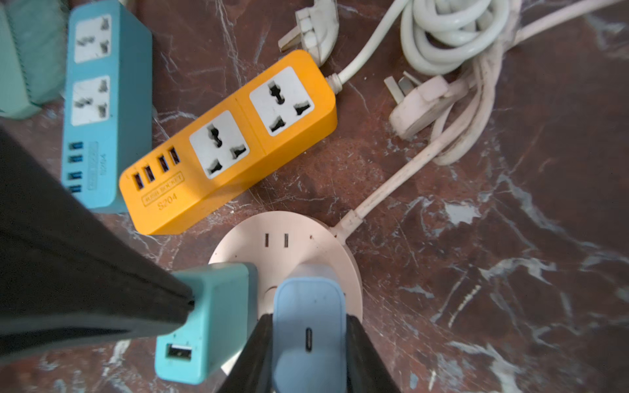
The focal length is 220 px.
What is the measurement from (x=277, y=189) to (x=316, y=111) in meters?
0.06

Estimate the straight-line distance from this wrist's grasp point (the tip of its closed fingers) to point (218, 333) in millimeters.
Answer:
40

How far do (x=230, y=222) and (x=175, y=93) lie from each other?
120 mm

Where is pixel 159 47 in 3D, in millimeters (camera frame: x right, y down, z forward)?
(-136, -129, 203)

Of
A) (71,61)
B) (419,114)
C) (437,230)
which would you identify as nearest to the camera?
(419,114)

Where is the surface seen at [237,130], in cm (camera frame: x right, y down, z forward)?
(-4.7, -4.2, 14.8)

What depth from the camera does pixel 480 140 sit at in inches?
5.98

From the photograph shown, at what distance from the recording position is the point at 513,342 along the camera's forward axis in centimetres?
13.7

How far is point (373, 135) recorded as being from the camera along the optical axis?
0.537ft

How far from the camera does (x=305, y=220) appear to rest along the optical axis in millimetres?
134

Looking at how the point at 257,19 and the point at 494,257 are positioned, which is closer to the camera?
the point at 494,257

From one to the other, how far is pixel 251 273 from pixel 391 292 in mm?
94

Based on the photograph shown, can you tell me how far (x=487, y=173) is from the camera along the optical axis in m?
0.15

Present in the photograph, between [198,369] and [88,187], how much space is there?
0.508 ft

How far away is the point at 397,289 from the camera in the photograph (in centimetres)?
15.0

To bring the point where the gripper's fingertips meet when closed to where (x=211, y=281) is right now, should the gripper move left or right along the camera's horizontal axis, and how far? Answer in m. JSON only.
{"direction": "left", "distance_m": 0.042}

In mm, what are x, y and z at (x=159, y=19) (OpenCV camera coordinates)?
(-138, -156, 206)

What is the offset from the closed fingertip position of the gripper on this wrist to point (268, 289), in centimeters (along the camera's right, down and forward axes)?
(-2.4, 0.0, 3.7)

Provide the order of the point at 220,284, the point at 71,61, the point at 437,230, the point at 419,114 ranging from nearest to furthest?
the point at 220,284, the point at 419,114, the point at 437,230, the point at 71,61

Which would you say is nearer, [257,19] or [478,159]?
[478,159]

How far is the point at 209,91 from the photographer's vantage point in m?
0.19

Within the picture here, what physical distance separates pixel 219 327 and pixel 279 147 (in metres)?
0.10

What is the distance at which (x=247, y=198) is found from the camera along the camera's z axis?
0.17m

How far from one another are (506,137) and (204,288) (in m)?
0.20

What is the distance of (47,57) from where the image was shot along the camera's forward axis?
209mm

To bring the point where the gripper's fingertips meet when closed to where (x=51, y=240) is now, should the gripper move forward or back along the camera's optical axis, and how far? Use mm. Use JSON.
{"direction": "back", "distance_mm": 41}
